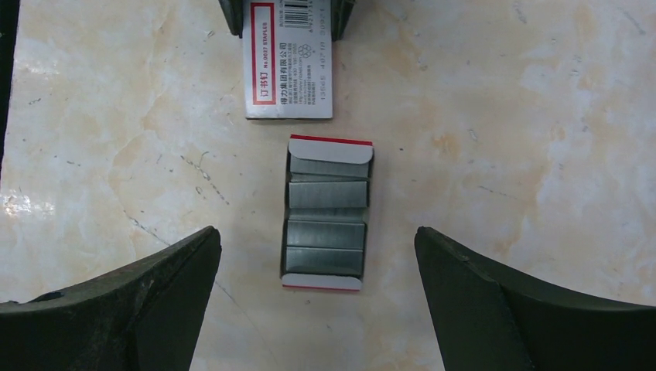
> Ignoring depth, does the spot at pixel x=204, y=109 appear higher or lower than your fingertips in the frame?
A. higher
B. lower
A
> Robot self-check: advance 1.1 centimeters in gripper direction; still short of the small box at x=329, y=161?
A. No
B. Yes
B
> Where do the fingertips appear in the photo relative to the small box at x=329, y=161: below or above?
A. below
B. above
A
